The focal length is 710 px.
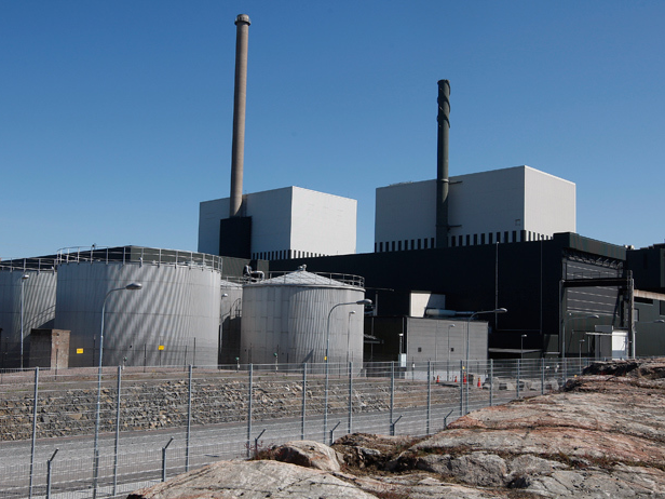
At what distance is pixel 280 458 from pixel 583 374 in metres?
16.4

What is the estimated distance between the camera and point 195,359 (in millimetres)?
50732

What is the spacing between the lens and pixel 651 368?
21910 mm

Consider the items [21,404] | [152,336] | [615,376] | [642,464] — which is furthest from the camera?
[152,336]

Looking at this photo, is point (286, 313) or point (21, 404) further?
point (286, 313)

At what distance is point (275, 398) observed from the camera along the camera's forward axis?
28.5 meters

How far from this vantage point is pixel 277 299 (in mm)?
55893

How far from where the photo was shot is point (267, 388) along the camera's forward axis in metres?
31.3

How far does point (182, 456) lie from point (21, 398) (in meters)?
10.6

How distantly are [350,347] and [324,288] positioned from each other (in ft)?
16.8

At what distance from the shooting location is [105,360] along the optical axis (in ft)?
156

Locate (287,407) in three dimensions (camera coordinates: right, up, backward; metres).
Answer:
(-1.79, -6.33, -28.29)

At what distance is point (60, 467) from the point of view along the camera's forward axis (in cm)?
2008

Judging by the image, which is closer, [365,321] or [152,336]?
[152,336]

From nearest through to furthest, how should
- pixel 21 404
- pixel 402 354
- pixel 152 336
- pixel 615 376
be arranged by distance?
pixel 615 376, pixel 21 404, pixel 152 336, pixel 402 354

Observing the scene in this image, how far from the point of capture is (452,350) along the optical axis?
69.3 m

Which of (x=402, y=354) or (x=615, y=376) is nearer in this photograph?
(x=615, y=376)

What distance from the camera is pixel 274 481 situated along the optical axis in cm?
898

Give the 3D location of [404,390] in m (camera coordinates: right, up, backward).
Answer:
(2.94, -5.78, -28.92)

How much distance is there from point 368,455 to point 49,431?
1788 cm

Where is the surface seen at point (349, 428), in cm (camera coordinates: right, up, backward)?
(50, -529, -2089)

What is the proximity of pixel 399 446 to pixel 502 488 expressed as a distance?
2.78m

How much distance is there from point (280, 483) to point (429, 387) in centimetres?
1632
